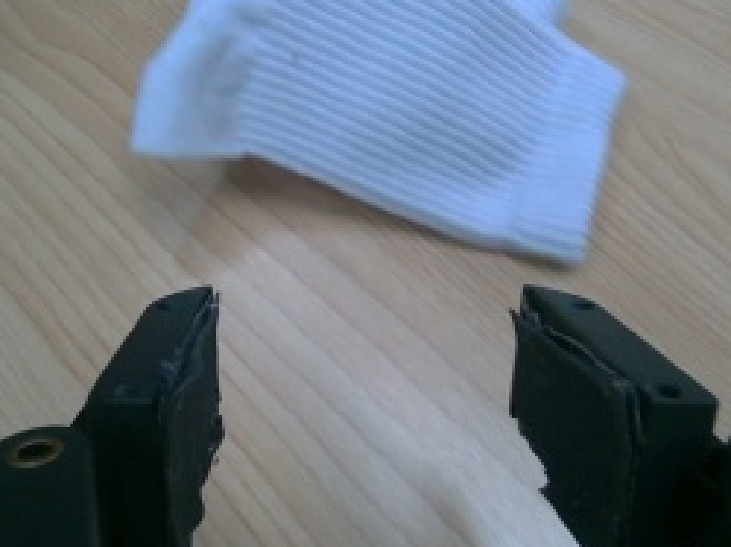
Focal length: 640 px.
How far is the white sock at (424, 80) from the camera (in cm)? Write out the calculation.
Physical size ≈ 12.5 cm
Edge pixels: (189, 16), (606, 130)
Apparent size = sqrt((606 - 189)^2 + (130 - 16)^2) = 432 px
Distance from the camera = focal length * physical size / apparent size = 640 * 12.5 / 432 = 18.5 cm
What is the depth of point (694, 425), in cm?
7.0
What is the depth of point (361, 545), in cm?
15.0
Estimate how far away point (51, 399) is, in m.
0.18
